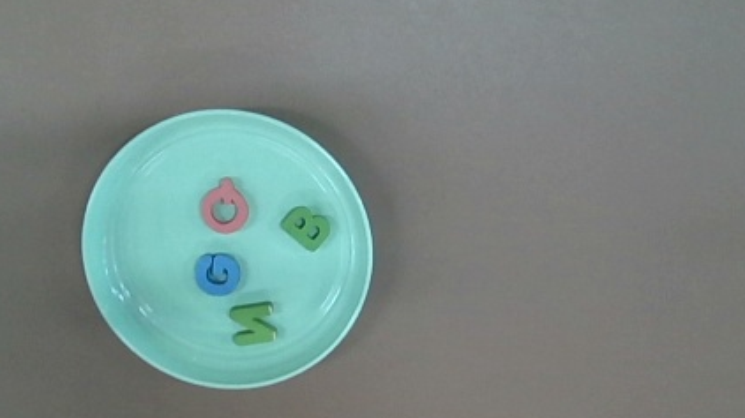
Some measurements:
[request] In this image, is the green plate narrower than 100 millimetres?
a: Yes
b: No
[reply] b
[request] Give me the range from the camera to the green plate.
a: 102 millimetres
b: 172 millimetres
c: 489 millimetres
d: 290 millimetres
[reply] c
